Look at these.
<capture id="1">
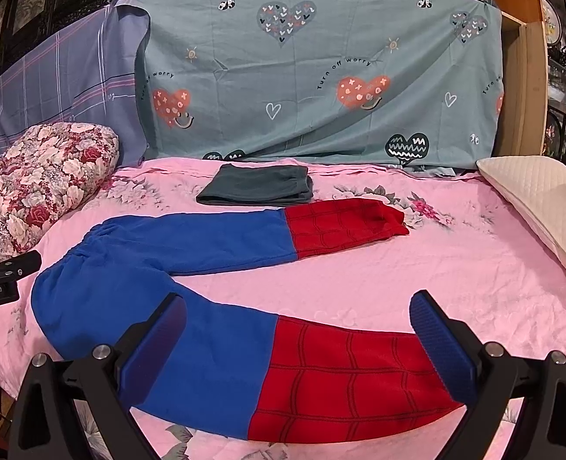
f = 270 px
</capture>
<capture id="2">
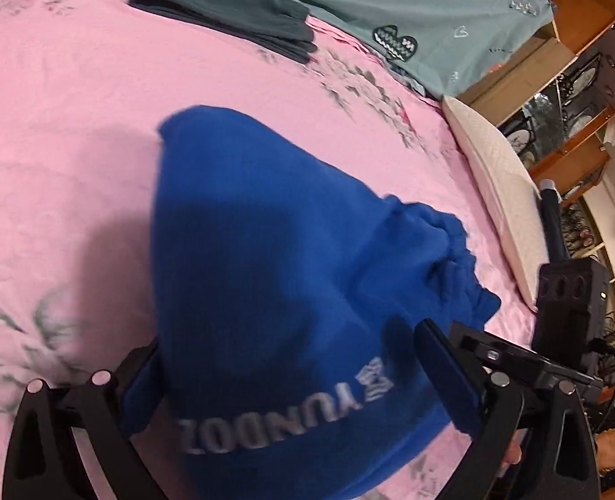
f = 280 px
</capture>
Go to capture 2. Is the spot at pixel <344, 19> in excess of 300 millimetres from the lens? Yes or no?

yes

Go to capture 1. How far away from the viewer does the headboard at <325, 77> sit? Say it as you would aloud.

six hundred seventy-five millimetres

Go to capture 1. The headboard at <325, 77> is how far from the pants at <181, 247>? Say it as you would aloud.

six hundred millimetres

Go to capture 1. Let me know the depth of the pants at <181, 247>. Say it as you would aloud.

four hundred thirty-seven millimetres

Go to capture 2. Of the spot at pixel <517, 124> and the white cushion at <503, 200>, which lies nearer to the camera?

the white cushion at <503, 200>

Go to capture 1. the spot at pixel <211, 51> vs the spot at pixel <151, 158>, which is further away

the spot at pixel <151, 158>

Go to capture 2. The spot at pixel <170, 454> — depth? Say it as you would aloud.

eighty-five millimetres

